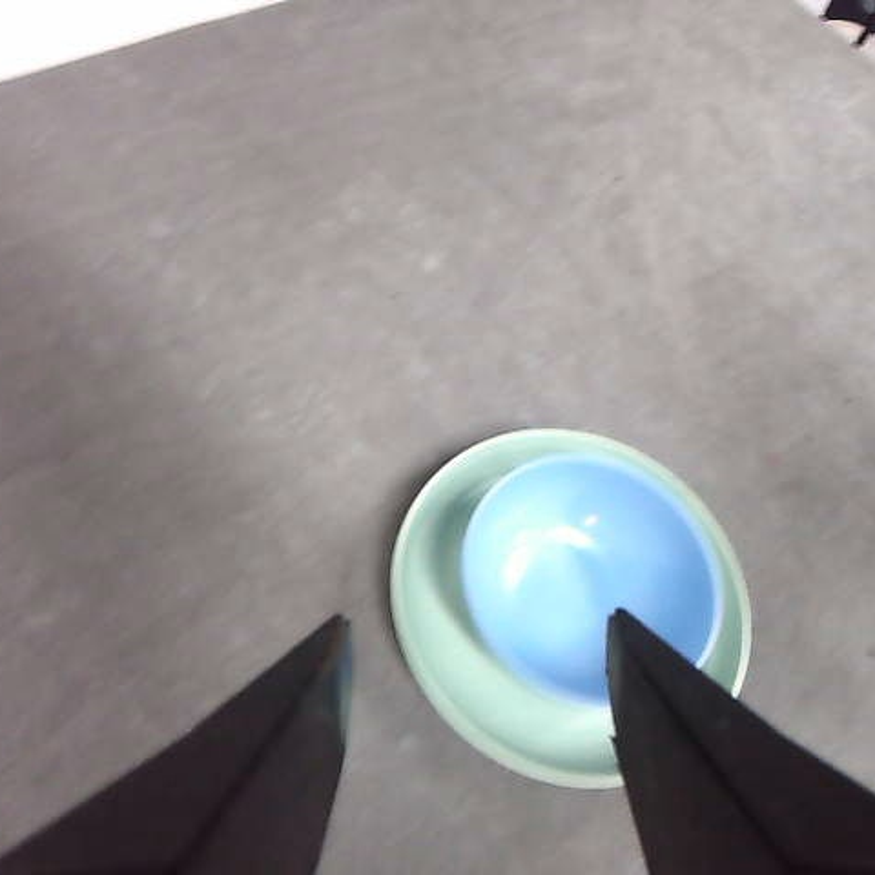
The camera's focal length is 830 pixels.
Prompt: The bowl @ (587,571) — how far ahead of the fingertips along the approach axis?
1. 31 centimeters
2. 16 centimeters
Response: 1

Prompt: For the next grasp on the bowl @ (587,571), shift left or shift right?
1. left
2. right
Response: 2

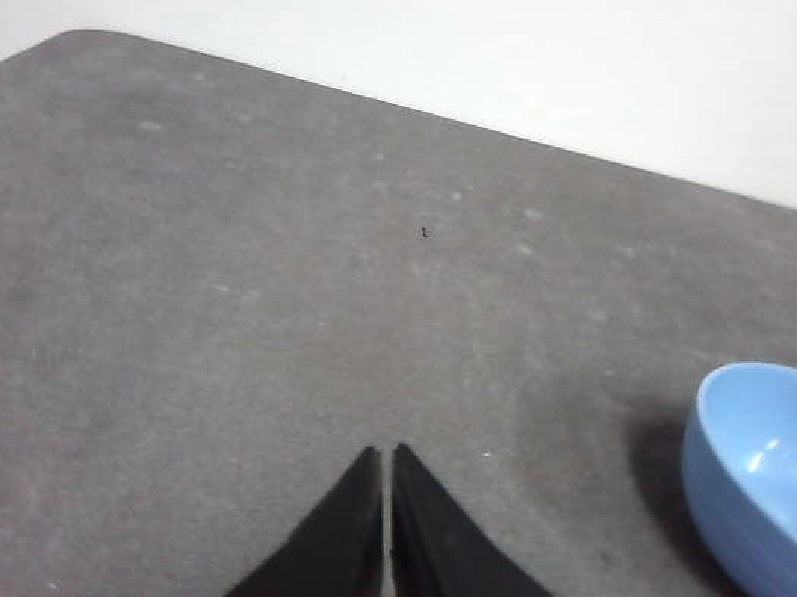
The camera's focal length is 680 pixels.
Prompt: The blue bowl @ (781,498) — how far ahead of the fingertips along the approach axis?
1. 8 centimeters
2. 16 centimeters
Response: 2

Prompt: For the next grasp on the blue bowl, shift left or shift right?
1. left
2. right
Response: 2

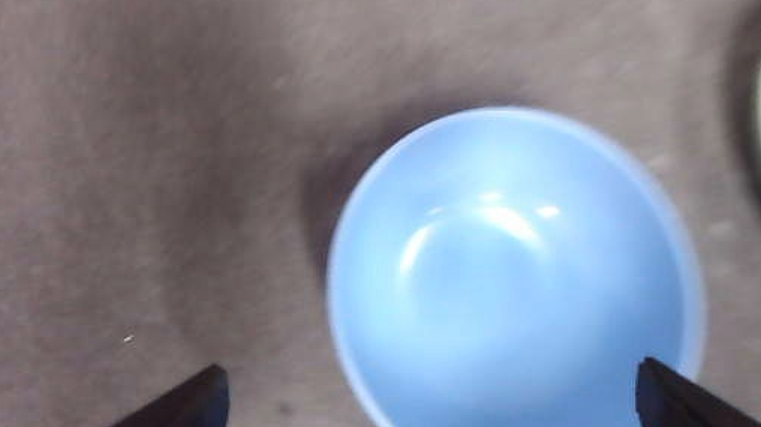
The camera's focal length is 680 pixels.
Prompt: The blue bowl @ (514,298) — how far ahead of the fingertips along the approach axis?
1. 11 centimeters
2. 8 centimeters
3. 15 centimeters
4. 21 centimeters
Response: 3

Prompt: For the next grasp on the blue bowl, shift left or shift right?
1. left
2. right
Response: 2

